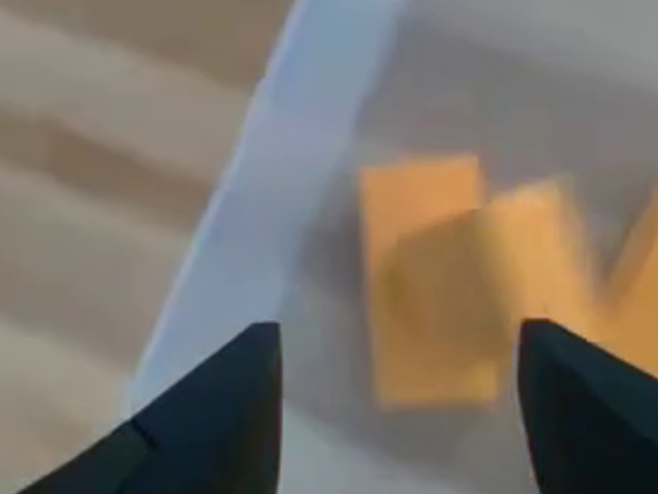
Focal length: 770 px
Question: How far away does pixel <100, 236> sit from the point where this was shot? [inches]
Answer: ~9.0 inches

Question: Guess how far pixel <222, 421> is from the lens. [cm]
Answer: ~7.5 centimetres

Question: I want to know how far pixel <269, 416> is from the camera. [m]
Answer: ~0.090 metres

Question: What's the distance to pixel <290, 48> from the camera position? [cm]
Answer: ~21.7 centimetres

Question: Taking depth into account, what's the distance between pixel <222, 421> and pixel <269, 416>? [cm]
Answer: ~1.6 centimetres

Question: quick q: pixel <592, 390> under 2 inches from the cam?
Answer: no

